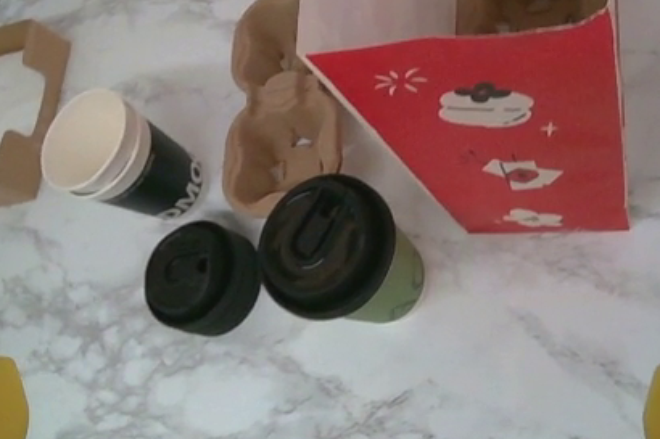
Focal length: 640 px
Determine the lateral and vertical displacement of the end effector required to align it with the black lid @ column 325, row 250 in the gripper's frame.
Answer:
0.6 cm to the left; 13.3 cm down
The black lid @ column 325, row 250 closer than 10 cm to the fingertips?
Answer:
No
